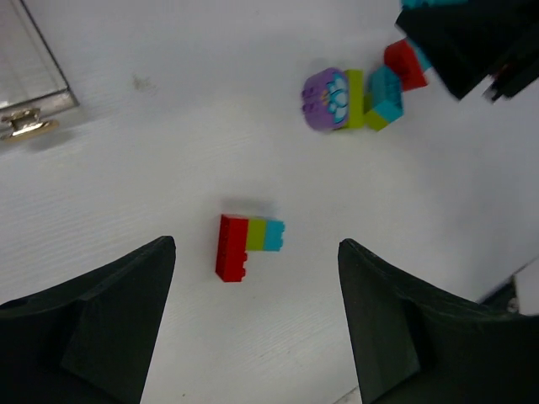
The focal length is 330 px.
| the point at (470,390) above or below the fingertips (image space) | Below. |
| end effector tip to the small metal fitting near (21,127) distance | 0.199 meters. |
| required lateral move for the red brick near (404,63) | Right. |
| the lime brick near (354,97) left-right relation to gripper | Right. |
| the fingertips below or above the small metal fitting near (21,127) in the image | Below. |
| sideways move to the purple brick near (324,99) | 0.064 meters to the right. |
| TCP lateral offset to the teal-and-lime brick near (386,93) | 0.135 meters to the right. |
